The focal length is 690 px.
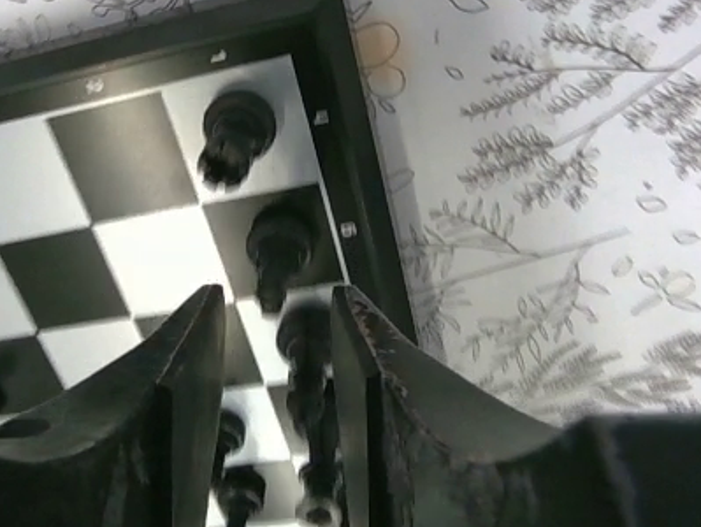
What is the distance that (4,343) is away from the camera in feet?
0.667

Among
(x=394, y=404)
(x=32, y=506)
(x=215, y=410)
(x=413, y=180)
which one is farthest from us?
(x=413, y=180)

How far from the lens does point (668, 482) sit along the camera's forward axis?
0.034m

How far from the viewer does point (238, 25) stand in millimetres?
151

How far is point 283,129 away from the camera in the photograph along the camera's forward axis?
0.164m

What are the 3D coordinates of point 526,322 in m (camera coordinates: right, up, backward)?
(0.053, -0.017, -0.216)

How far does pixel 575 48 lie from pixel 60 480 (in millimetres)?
159

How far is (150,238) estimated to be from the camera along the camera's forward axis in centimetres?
18.2

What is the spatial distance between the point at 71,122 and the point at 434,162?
9.5 centimetres

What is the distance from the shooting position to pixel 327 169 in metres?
0.170

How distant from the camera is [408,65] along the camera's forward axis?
173 mm

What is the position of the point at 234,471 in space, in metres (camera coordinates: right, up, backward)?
(-0.039, -0.069, -0.231)

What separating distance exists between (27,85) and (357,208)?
0.087 metres

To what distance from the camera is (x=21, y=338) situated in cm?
20.2

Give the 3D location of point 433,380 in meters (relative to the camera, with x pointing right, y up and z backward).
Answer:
(0.011, -0.016, -0.096)

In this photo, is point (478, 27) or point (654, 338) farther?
point (654, 338)

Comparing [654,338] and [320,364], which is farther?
[654,338]

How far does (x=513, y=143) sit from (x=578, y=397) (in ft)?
0.309

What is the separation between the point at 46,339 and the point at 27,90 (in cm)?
8.0

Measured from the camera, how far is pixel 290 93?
16.0 centimetres

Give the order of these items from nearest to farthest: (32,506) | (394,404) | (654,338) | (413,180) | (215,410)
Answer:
(32,506) → (394,404) → (215,410) → (413,180) → (654,338)

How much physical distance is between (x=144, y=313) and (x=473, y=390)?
0.127 m

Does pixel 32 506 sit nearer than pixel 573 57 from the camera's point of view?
Yes
